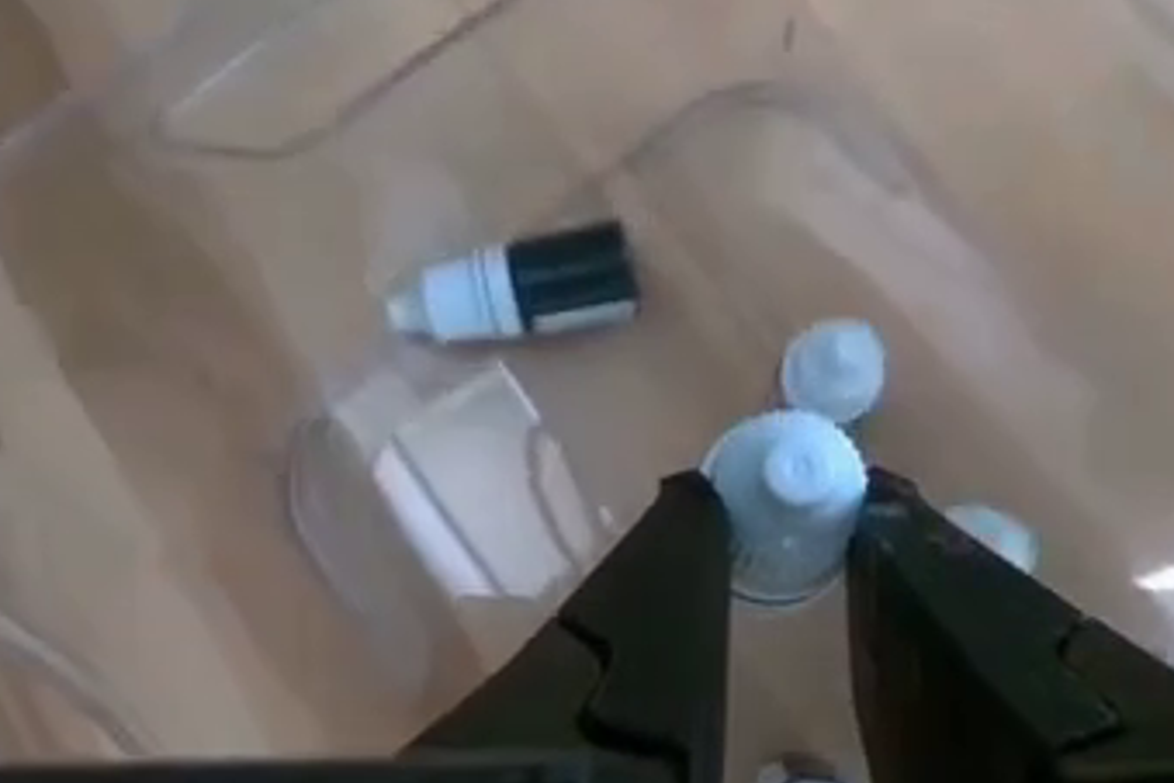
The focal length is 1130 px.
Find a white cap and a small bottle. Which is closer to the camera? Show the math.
White cap: pixel (832, 358), depth ~ 19.1 cm
Small bottle: pixel (548, 285), depth ~ 21.7 cm
Compare the depths: 19.1 < 21.7
Answer: white cap
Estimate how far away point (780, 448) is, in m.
0.10
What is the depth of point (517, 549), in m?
0.23
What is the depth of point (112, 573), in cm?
22.2
